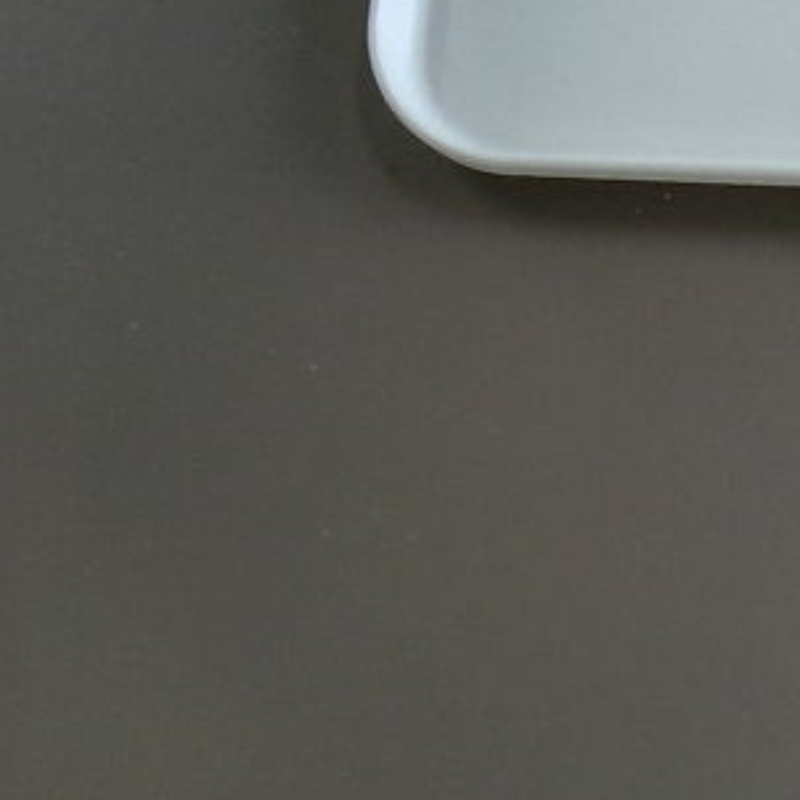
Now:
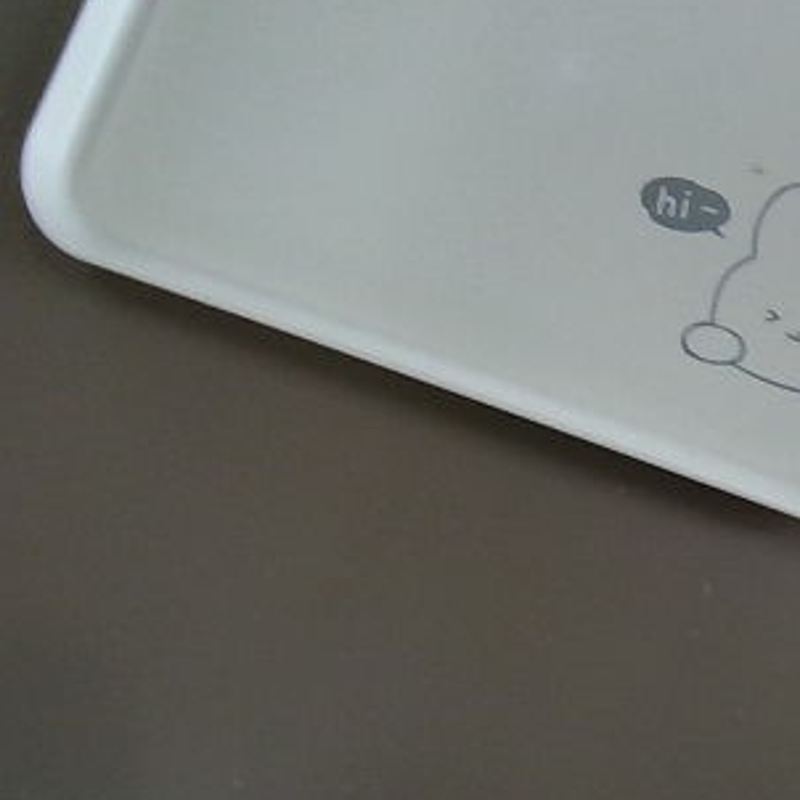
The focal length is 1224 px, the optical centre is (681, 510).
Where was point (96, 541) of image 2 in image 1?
[613, 537]
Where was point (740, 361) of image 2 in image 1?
out of view
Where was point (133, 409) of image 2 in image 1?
[607, 350]
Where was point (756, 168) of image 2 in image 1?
out of view
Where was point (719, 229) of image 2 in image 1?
out of view
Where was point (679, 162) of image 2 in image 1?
out of view
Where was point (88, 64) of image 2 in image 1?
out of view
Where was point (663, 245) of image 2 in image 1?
out of view
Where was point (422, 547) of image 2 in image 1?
out of view
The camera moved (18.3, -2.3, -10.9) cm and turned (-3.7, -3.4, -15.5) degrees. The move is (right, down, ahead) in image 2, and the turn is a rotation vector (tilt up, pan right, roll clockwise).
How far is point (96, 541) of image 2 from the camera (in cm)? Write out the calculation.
In image 1: (613, 537)
Lens distortion: small
With the camera's turn undone = (613, 537) rotated by (3.7, 3.4, 15.5) degrees = (691, 449)
Parallax in x = 691 − 96 = 595 px
Pixels from centre = 691 − 681 = 10 px
Depth = (focal length × move right − pixels from centre × move ahead) / parallax = (1224 × 18.3 − 10 × (-10.9)) / 595 = (22399.2 − (-109)) / 595 = 22508.2 / 595 = 37.8 cm
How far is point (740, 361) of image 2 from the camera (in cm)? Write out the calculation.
In image 1: out of view, so can't triangulate
Depth ≈ 36.6 cm
